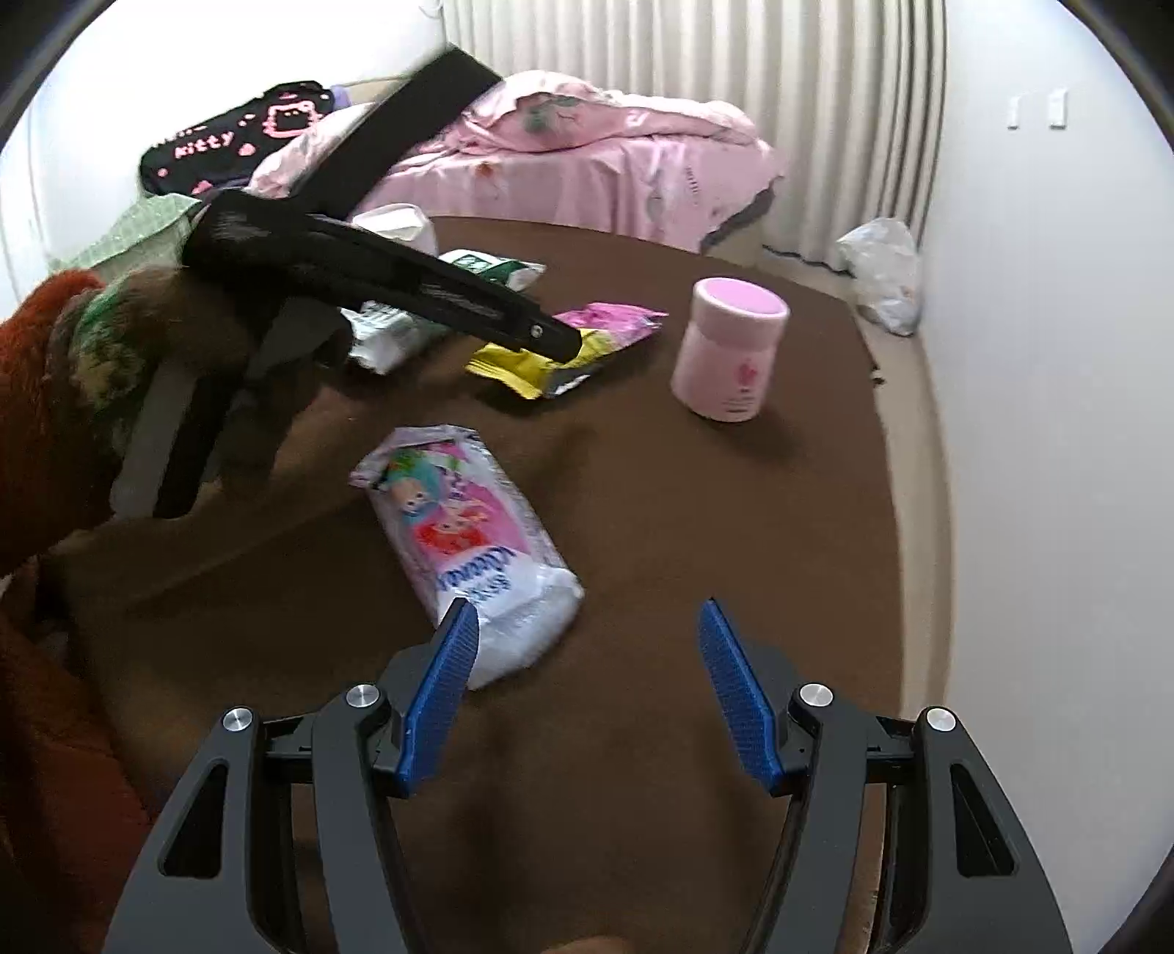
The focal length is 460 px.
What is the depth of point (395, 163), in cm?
11.0
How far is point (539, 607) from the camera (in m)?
0.145
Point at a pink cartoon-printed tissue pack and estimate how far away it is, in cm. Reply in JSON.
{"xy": [463, 536], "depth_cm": 15.3}
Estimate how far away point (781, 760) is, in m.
0.062
